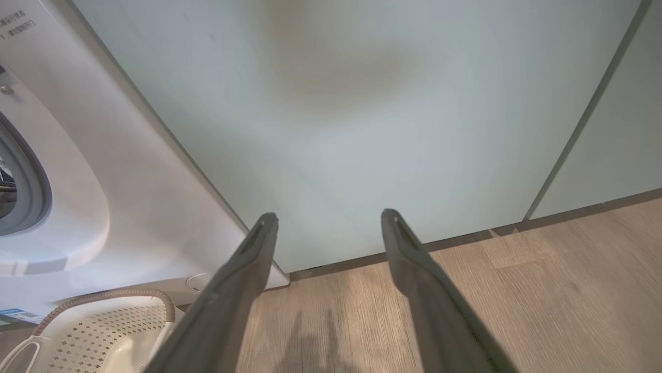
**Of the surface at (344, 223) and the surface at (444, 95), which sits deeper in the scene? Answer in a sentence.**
The farther one is the surface at (344, 223).

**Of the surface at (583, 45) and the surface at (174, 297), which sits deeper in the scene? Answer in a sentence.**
The farther one is the surface at (174, 297).

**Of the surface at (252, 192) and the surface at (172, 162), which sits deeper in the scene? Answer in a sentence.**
The farther one is the surface at (252, 192).

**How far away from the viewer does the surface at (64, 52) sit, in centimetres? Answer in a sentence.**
It's 16.4 cm away.

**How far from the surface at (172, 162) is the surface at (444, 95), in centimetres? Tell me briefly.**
Roughly 26.5 cm.

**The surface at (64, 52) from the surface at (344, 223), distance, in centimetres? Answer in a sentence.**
My estimate is 31.6 cm.

